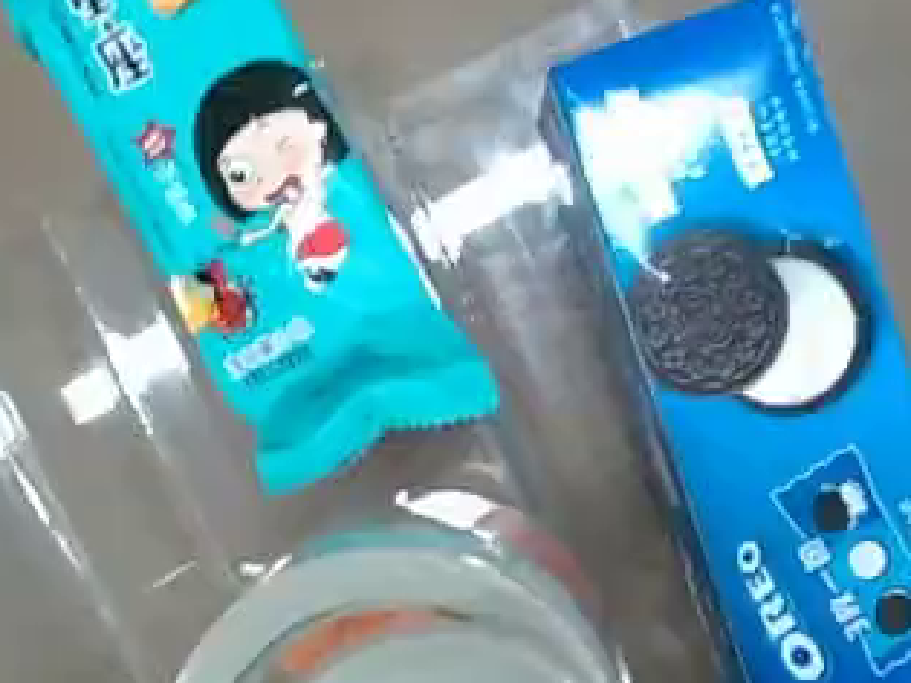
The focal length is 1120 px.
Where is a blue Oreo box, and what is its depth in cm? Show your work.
Pixel: (695, 134)
Edge pixels: (645, 413), (898, 331)
Apparent span = √((898 - 645)² + (413 - 331)²) = 266 px
Physical span ≈ 6.3 cm
Depth = focal length × physical span / apparent span = 1120 × 6.3 / 266 = 26.5 cm
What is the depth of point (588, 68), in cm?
26.1
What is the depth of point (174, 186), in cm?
22.0
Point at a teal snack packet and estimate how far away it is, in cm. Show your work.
Pixel: (148, 13)
Edge pixels: (144, 235), (343, 135)
Apparent span = √((343 - 144)² + (235 - 135)²) = 223 px
Physical span ≈ 4.4 cm
Depth = focal length × physical span / apparent span = 1120 × 4.4 / 223 = 22.1 cm
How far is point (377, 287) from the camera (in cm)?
22.3
